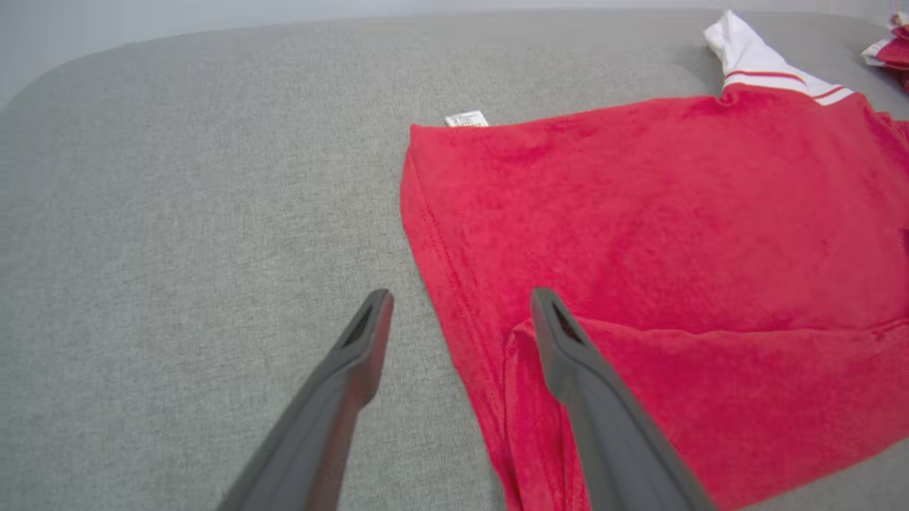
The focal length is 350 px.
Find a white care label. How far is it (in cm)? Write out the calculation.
Pixel: (471, 118)
Endpoints: (445, 118), (484, 118)
Apparent size = 484 − 445 = 39 px
Actual size ≈ 2.7 cm
Depth = focal length × actual size ÷ apparent size = 350 × 2.7 ÷ 39 = 24.2 cm
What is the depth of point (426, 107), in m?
0.240
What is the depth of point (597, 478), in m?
0.062
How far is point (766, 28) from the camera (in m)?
0.353
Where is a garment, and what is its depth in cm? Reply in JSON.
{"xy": [701, 213], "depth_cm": 20.4}
